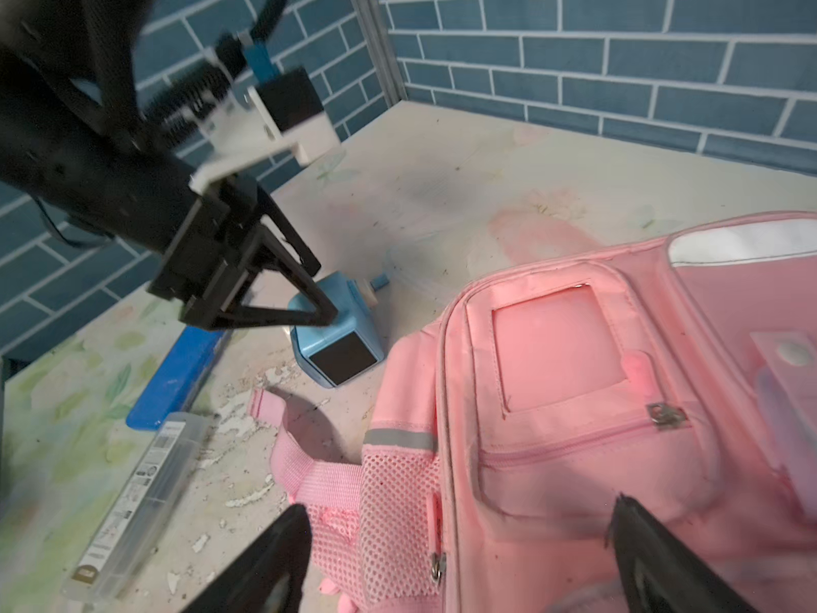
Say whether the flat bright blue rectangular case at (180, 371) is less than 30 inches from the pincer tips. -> yep
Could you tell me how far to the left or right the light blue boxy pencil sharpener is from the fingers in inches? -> 3.7 inches left
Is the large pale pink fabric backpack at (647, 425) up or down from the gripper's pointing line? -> down
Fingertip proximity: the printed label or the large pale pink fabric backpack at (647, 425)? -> the large pale pink fabric backpack
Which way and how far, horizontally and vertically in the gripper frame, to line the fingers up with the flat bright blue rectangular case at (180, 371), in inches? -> 10.9 inches left, 4.4 inches down
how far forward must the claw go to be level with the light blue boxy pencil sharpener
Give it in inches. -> 6.9 inches
